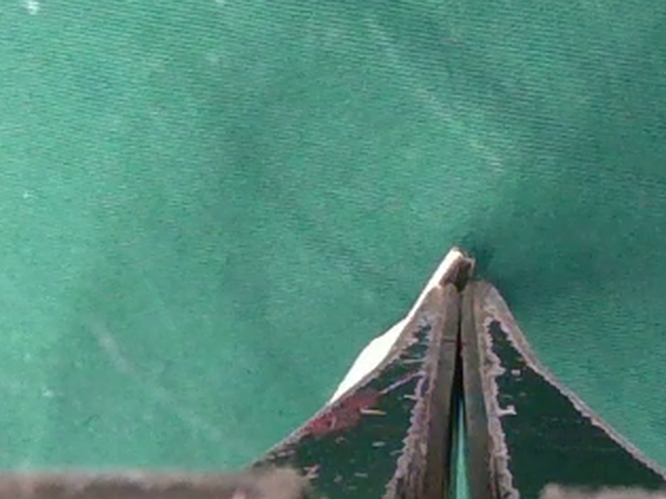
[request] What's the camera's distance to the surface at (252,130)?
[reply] 6.0in
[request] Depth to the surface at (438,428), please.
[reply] 3.6in
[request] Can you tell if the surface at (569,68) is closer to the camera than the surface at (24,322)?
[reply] yes
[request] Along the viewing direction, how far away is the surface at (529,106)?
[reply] 5.5in
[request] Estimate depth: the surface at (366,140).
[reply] 5.9in
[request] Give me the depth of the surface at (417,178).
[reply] 5.8in
